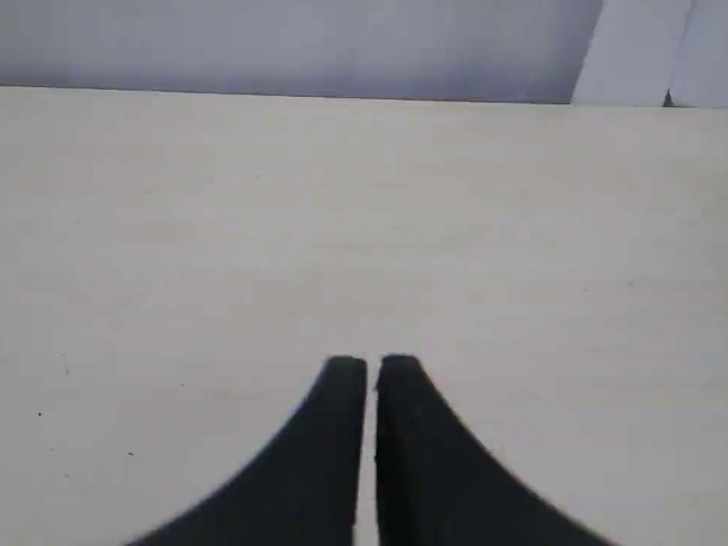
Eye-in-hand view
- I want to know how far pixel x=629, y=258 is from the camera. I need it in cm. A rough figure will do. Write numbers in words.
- Forty-eight centimetres.
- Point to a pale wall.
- x=254, y=45
